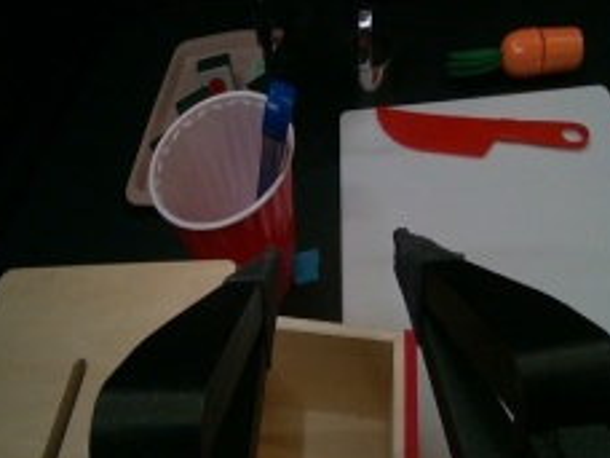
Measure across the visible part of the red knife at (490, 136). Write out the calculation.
Physical span ≈ 18.1 cm
Edges: (385, 129), (587, 144)
Span in pixels = √((587 − 385)² + (144 − 129)²) = 203 px
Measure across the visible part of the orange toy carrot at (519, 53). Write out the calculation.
Physical span ≈ 12.3 cm
Edges: (450, 59), (580, 48)
Span in pixels = √((580 − 450)² + (59 − 48)²) = 130 px
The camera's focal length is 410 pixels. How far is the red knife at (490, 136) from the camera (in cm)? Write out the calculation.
Distance = focal length × physical span ÷ span in pixels = 410 × 18.1 ÷ 203 = 36.6 cm
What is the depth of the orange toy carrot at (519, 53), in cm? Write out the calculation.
Distance = focal length × physical span ÷ span in pixels = 410 × 12.3 ÷ 130 = 38.8 cm
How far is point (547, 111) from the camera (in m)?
0.39
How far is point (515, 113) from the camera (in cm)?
39.5
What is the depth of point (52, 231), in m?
0.40
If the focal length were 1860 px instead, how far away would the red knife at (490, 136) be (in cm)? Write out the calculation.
Distance = focal length × physical span ÷ span in pixels = 1860 × 18.1 ÷ 203 = 165.8 cm
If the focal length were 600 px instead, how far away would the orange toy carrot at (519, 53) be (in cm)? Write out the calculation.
Distance = focal length × physical span ÷ span in pixels = 600 × 12.3 ÷ 130 = 56.8 cm
